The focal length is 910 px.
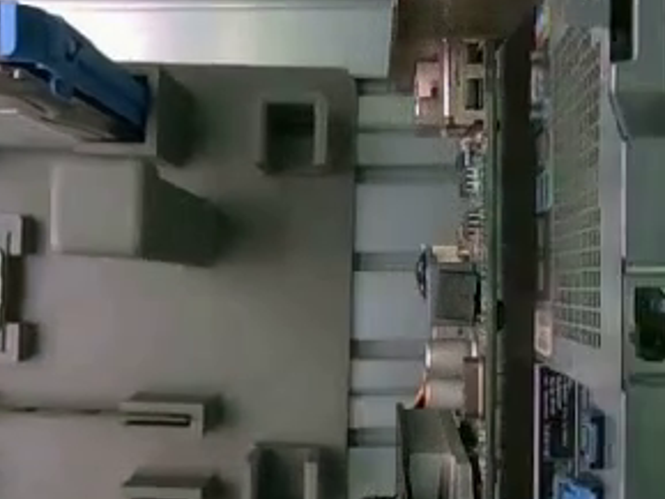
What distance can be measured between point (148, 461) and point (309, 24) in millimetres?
211

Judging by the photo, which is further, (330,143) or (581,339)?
(330,143)

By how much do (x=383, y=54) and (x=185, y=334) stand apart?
6.11 inches

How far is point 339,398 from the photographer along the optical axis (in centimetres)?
40.6

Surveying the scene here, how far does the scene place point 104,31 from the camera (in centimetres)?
42.8

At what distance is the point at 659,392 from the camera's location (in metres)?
0.24

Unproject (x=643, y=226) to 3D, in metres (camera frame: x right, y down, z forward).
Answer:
(0.083, -0.006, 0.237)

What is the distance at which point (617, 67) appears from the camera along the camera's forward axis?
254 millimetres

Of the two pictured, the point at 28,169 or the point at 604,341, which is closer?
the point at 604,341

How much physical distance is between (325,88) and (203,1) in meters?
0.07

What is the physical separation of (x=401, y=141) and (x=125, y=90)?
12.5cm

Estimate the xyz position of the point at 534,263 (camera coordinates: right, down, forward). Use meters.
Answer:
(0.088, 0.006, 0.389)

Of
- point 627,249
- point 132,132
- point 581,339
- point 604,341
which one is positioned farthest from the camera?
point 132,132

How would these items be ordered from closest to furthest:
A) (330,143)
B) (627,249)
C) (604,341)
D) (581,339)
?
(627,249), (604,341), (581,339), (330,143)

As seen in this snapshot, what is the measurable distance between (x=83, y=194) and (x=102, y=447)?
0.18 metres

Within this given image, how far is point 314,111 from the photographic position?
1.238ft

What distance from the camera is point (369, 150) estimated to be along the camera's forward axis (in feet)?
1.36

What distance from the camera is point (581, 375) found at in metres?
0.29

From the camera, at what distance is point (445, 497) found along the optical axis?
0.14 m

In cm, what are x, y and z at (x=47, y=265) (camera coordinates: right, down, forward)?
(-12.8, 0.8, 41.8)

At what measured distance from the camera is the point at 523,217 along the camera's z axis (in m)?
0.39

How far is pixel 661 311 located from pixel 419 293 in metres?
0.18
